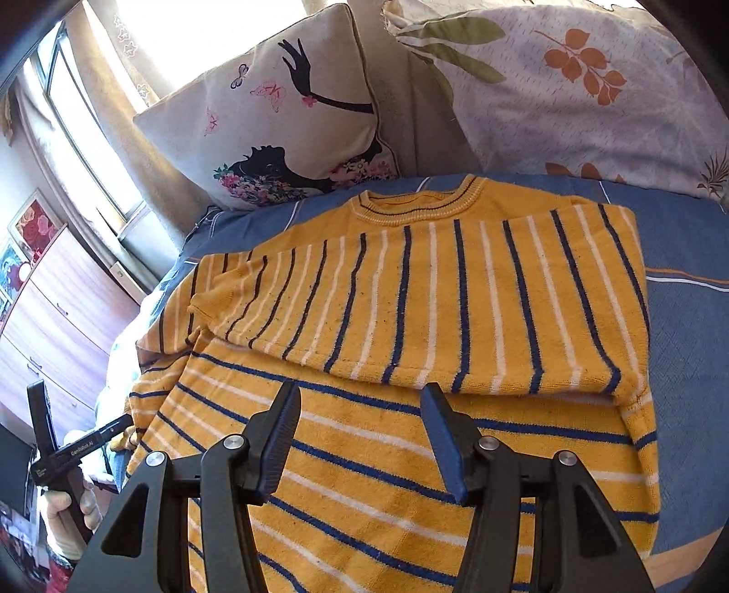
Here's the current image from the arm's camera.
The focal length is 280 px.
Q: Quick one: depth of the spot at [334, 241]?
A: 270 millimetres.
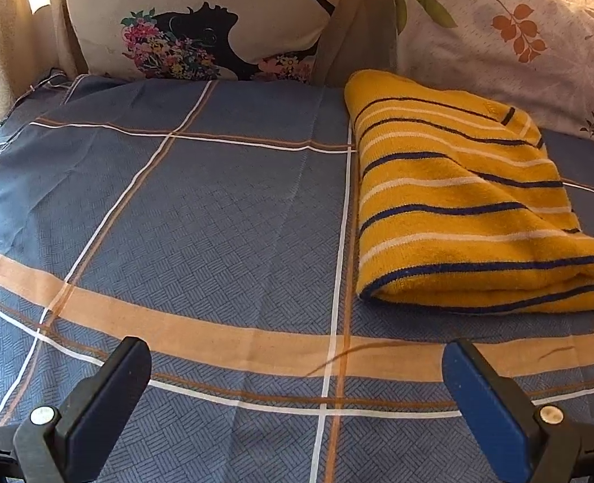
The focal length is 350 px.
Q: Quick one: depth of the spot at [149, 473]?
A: 129 millimetres.
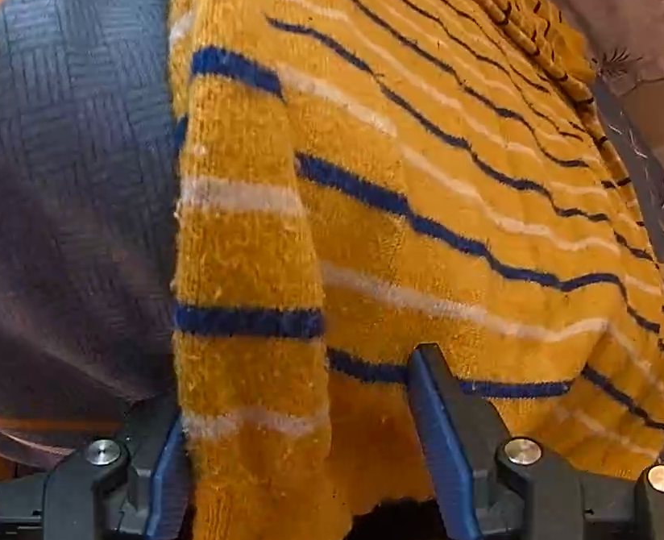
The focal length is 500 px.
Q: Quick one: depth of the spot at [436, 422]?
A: 91 millimetres.
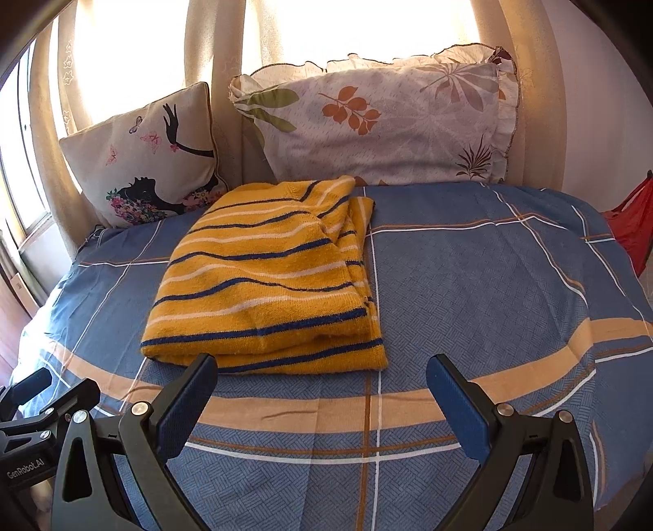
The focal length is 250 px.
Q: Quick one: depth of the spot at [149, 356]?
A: 173 millimetres.
